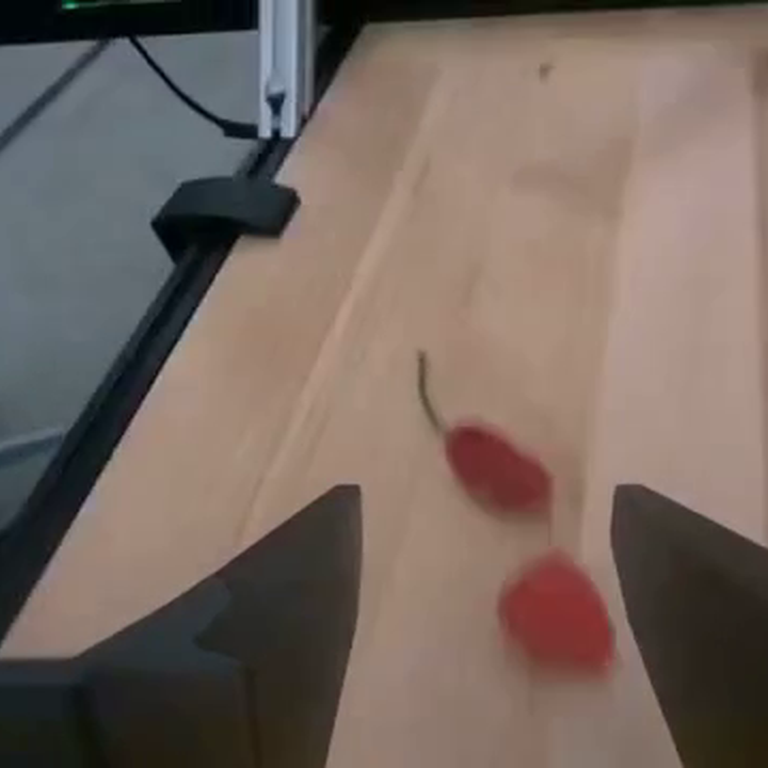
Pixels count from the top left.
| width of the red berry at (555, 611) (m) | 0.029 |
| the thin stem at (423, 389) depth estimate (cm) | 21.9 |
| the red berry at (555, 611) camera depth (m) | 0.160 |
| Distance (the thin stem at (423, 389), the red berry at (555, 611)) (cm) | 8.4 |
